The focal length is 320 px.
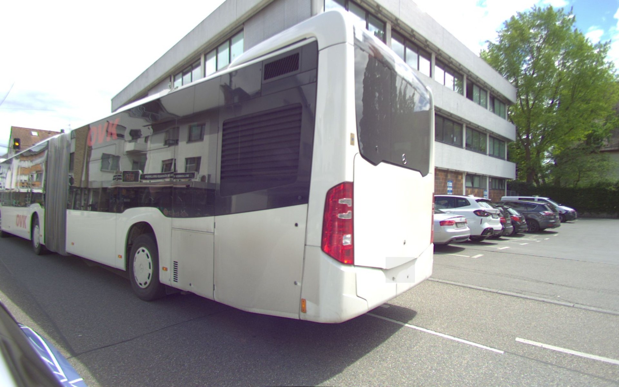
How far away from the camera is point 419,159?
2.21 m

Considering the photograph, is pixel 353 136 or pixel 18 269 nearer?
pixel 353 136

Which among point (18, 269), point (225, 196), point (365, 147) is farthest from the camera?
point (18, 269)

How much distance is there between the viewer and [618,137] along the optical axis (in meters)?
44.6

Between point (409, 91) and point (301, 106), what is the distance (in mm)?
1068

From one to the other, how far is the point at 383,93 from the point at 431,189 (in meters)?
0.76

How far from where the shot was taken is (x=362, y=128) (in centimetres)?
255

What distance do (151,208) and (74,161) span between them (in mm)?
3347

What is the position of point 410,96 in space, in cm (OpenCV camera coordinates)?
(74, -65, 225)

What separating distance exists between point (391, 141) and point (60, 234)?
759 cm

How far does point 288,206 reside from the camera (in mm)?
2807

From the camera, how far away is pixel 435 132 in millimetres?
2159

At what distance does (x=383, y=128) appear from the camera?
2.35 m

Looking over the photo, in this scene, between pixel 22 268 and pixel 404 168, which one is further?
pixel 22 268

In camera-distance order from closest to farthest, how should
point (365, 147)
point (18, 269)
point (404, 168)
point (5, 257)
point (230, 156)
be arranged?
point (404, 168), point (365, 147), point (230, 156), point (18, 269), point (5, 257)

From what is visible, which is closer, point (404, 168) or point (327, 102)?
point (404, 168)

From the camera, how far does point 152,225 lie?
4.38 metres

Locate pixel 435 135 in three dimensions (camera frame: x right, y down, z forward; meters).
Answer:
(0.87, -0.37, 2.15)

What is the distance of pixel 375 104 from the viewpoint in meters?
2.53

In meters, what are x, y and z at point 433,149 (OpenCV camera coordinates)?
(0.85, -0.28, 2.13)

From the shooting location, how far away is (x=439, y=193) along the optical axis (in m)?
2.25

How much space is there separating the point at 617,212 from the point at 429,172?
126ft

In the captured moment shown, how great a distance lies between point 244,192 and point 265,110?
2.80m
